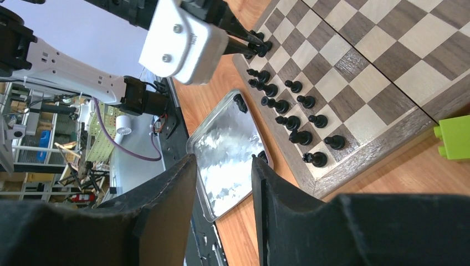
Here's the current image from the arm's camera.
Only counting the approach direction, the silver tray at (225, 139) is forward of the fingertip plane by nineteen centimetres.
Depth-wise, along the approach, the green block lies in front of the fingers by four centimetres.
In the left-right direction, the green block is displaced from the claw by seventeen centimetres right.
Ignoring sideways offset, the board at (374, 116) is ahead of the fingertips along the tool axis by eight centimetres.
